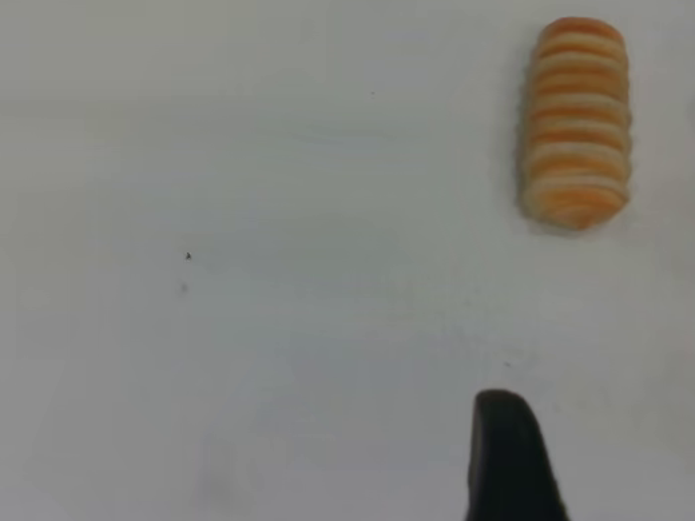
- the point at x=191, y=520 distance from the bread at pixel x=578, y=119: 31.4 cm
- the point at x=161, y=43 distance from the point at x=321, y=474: 29.8 cm
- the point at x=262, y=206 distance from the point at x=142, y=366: 11.9 cm
